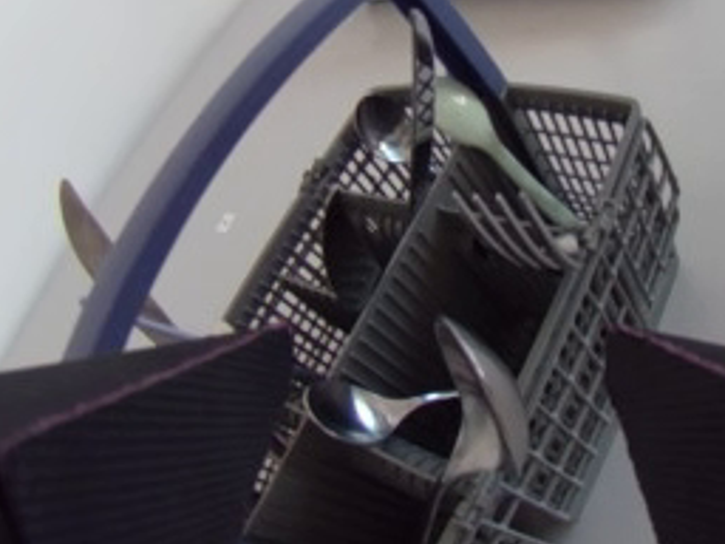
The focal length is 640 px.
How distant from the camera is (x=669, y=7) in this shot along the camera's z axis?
1.303 ft

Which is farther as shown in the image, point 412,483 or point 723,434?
point 412,483

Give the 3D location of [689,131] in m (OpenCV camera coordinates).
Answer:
(0.195, -0.080, 0.341)

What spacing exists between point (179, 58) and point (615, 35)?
56.8 centimetres

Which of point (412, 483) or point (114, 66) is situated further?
point (114, 66)

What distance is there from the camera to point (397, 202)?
11.26 inches

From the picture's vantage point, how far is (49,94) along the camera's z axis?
2.177 feet

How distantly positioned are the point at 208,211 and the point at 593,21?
1.214 ft

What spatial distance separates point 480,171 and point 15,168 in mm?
590

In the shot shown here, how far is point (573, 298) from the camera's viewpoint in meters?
0.210

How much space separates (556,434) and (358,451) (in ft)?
0.237

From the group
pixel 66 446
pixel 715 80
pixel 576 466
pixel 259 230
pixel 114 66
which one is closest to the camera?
pixel 66 446

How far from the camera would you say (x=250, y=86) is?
183 mm

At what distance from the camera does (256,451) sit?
0.305ft

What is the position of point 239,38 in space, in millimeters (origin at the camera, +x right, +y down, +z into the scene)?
(-159, -285, 754)

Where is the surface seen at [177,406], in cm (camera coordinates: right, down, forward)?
(-2.1, 1.6, 7.1)

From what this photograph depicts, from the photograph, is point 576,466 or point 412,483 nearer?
point 412,483

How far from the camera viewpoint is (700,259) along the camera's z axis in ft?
0.987

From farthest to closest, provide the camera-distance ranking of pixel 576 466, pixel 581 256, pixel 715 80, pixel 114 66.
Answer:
pixel 114 66 → pixel 715 80 → pixel 576 466 → pixel 581 256

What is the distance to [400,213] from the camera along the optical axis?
29.0 centimetres

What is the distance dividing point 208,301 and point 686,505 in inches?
18.26

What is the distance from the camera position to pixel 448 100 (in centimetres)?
25.9

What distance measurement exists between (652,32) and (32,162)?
0.649 meters
